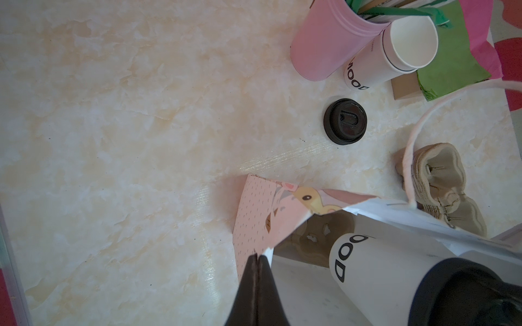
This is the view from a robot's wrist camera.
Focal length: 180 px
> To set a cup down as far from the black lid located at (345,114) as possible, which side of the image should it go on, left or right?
Left.
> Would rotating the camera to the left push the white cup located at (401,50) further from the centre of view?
Yes.
